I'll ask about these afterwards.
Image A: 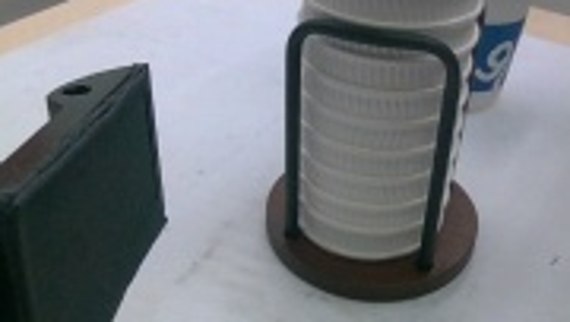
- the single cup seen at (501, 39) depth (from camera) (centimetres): 42
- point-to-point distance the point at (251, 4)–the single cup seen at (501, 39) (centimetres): 25
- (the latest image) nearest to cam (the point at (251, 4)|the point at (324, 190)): point at (324, 190)
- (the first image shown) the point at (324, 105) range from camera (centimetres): 29
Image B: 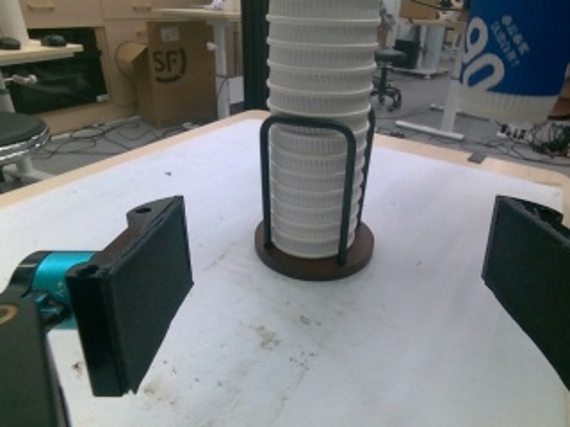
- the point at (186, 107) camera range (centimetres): 263
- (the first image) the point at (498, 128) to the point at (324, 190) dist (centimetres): 19
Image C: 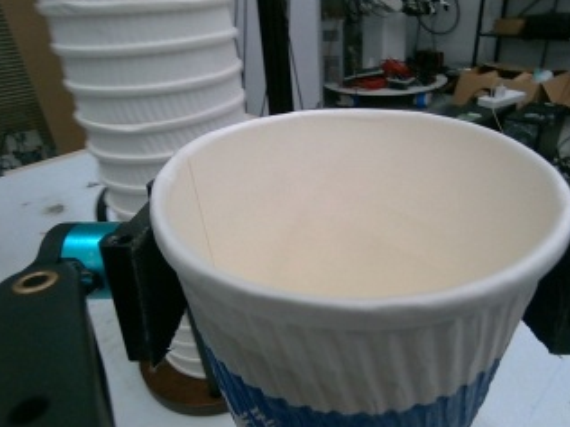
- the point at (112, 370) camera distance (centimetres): 27
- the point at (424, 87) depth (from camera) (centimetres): 287
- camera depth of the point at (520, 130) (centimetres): 151
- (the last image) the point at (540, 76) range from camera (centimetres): 219
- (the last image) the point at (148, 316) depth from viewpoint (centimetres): 8
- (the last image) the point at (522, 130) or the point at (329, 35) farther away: point at (329, 35)
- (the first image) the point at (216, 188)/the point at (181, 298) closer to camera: point at (181, 298)
